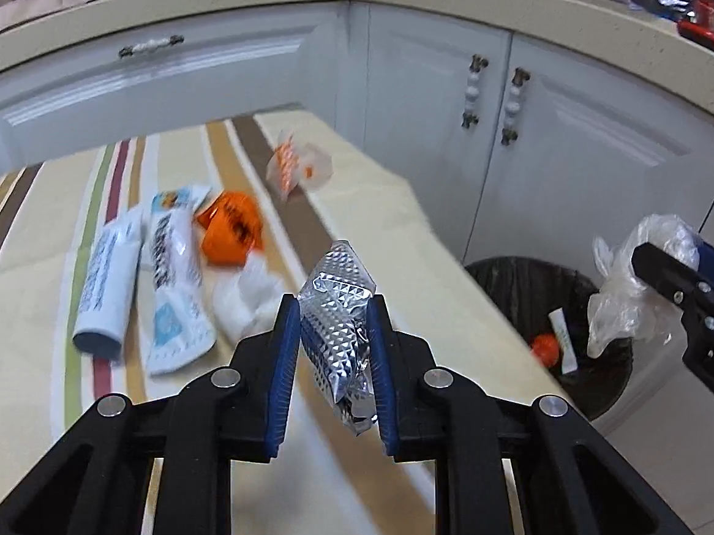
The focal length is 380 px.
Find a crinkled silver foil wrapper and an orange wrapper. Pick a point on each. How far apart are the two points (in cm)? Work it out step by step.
Crinkled silver foil wrapper: at (338, 327), depth ≈ 11.3 cm
Orange wrapper: at (232, 229), depth ≈ 22.8 cm
Gap in the image plane ≈ 6.9 cm
Depth gap = 22.8 - 11.3 = 11.5 cm
Total distance = sqrt(gap in the image plane^2 + depth gap^2) = sqrt(6.9^2 + 11.5^2) = 13.4 cm
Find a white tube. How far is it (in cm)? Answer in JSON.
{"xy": [107, 284], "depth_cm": 18.3}
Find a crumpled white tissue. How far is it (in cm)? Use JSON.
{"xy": [245, 297], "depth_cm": 17.0}
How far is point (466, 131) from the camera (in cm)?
58.5
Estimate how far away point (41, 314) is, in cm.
19.0
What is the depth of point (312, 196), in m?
0.30
